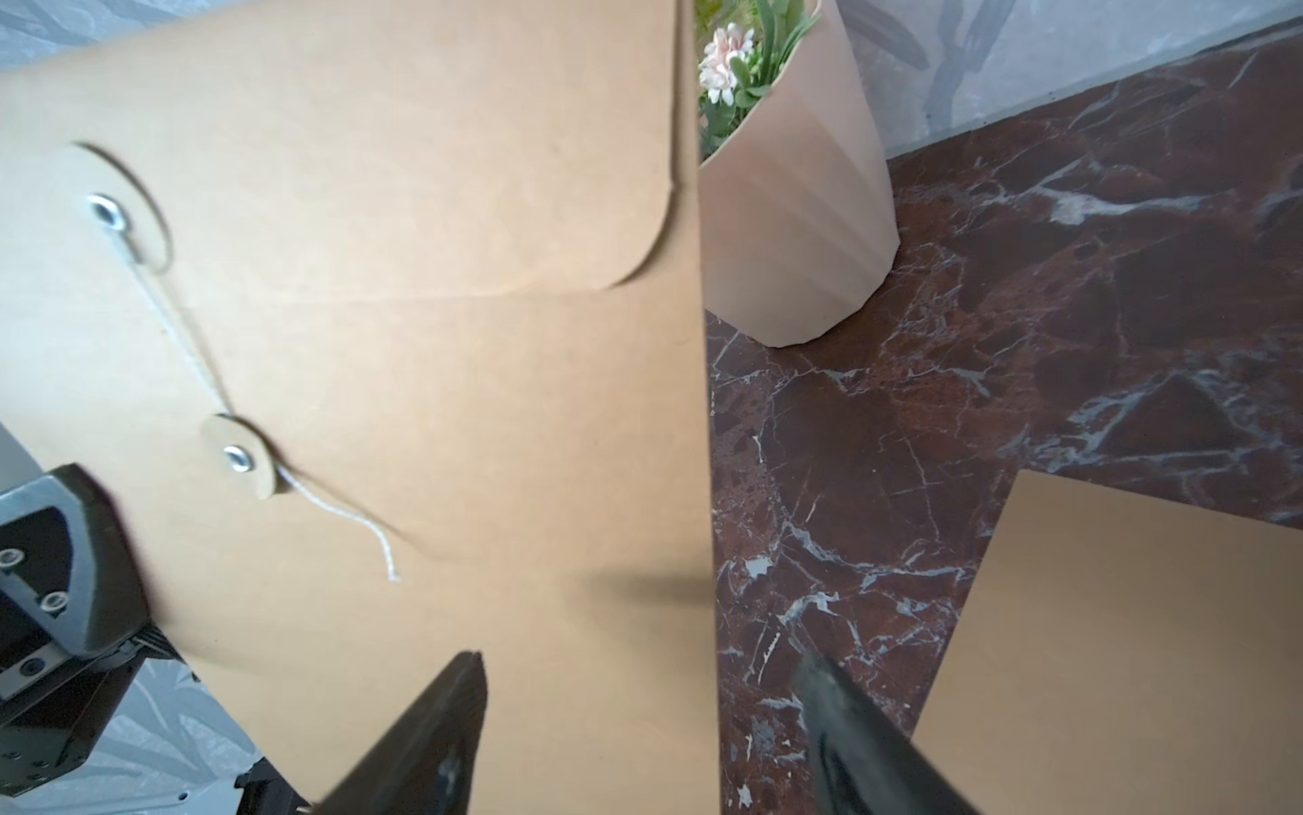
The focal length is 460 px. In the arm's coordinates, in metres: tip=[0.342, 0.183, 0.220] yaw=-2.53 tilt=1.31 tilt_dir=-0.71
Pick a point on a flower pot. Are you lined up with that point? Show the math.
Flower pot: pixel (798, 213)
Spot straight below the gripper: (958, 779)
Offset right in the picture ≈ 0.052 m, ignoring height (the point only appears left of the landing spot because of the viewpoint)
Offset up in the picture ≈ 0.258 m
Picture right, in the arm's axes = (cos(yaw), sin(yaw)) = (cos(-2.53), sin(-2.53)) = (-0.819, -0.574)
Picture up, in the arm's axes = (-sin(yaw), cos(yaw)) = (0.574, -0.819)
Move = offset right × picture right + offset up × picture up = 0.052 × (-0.819, -0.574) + 0.258 × (0.574, -0.819) = (0.106, -0.241) m
Target = tip + move = (0.342, 0.183) + (0.106, -0.241) = (0.448, -0.058) m
Length of the move = √(0.106² + (-0.241)²) = 0.263 m
Lined up (within 0.02 m)? 0.263 ≥ 0.02, so no
